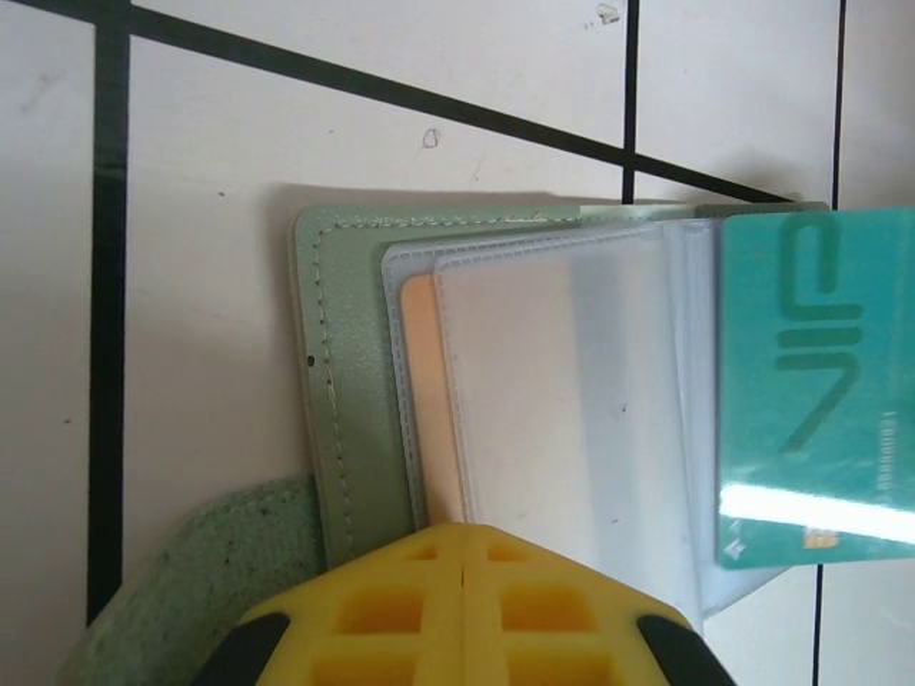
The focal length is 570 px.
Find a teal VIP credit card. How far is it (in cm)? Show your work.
Location: (818, 285)
Edge pixels: (816, 213), (816, 562)
Size in pixels = 562 - 213 = 349 px
True size ≈ 8.3 cm
Distance = focal length · true size / size in pixels = 570 · 8.3 / 349 = 13.6 cm
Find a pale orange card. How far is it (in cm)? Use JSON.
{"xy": [418, 296], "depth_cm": 9.2}
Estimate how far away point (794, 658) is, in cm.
17.5
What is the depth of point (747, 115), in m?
0.151
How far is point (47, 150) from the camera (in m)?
0.069
